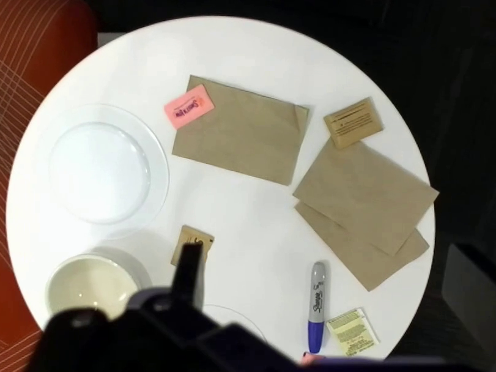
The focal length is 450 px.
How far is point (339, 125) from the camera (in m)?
0.594
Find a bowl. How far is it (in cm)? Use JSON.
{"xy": [92, 284], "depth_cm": 64.8}
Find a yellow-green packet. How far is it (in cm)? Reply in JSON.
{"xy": [352, 331], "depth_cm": 65.8}
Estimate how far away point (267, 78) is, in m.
0.581
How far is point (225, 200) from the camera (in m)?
0.621
